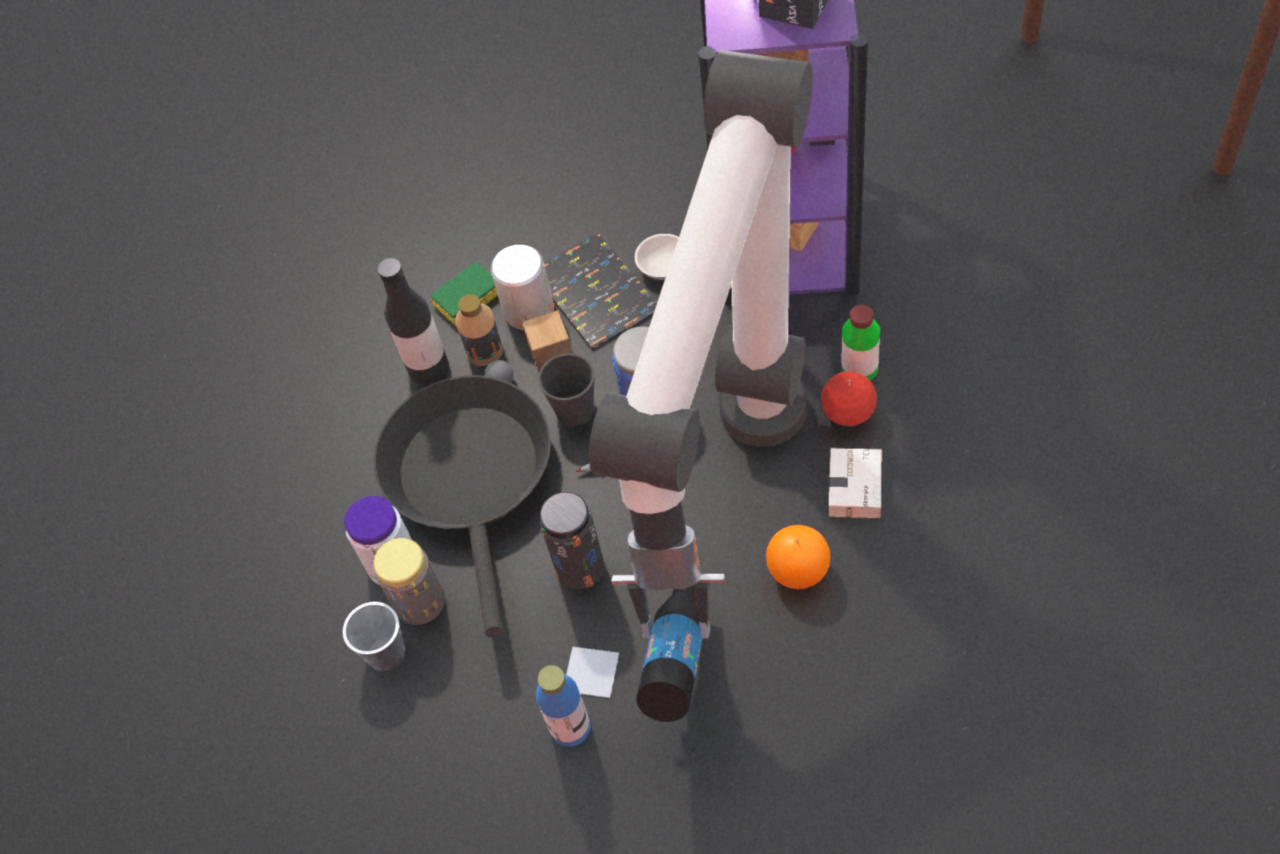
Question: Find the distance between the jar at pixel <409, 581> and the camera.
A. 5.9 ft
B. 21.5 ft
C. 11.3 ft
D. 3.1 ft
Answer: A.

Question: What's the distance from my viewpoint to the bottle at pixel <861, 342>?
A. 6.4 ft
B. 3.5 ft
Answer: A.

Question: In terms of distance to the camera, which is greater: the can at pixel <521, 284> or the surface at <164, 186>?
A. the surface at <164, 186>
B. the can at pixel <521, 284>
Answer: A.

Question: The surface at <75, 61> is further than the surface at <378, 564> by how much?
A. 5.8 ft
B. 3.7 ft
C. 1.6 ft
D. 2.4 ft
Answer: D.

Question: Depth reading at the book at pixel <597, 291>?
A. 14.8 ft
B. 3.4 ft
C. 7.0 ft
Answer: C.

Question: How much extra depth does the surface at <506, 456> have over the surface at <1214, 763>?
A. 1.7 ft
B. 2.7 ft
C. 1.0 ft
Answer: C.

Question: If I'm looking through this camera, how far away is the surface at <928, 441>?
A. 3.1 ft
B. 1.5 ft
C. 6.5 ft
Answer: C.

Question: Could you estimate how far the surface at <1244, 201> is from the camera?
A. 4.3 ft
B. 11.4 ft
C. 7.0 ft
Answer: C.

